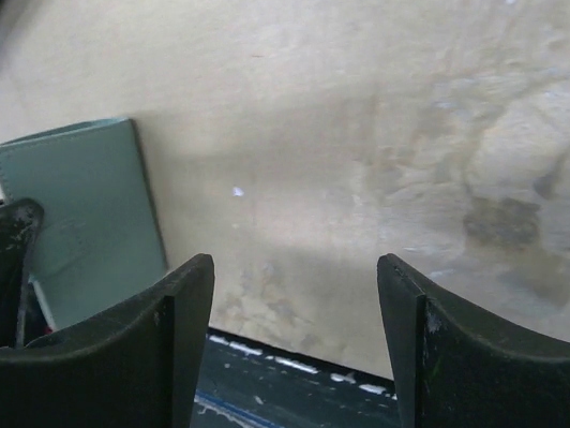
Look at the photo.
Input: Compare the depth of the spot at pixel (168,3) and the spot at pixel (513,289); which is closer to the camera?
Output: spot at pixel (513,289)
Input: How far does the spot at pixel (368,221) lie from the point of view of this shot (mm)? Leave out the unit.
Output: 175
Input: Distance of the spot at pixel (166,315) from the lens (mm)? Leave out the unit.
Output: 98
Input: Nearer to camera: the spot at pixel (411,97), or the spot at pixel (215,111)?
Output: spot at pixel (411,97)
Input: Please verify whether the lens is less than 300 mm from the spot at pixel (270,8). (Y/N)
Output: Y
